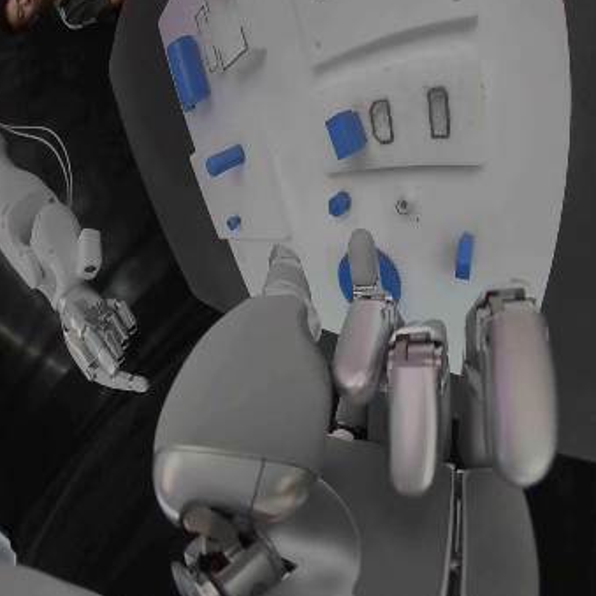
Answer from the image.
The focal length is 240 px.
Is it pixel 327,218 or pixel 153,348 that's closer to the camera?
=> pixel 327,218
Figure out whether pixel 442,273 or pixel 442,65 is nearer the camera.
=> pixel 442,65
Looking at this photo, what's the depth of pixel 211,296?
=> 50.5 centimetres
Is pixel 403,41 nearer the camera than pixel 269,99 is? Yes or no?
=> yes
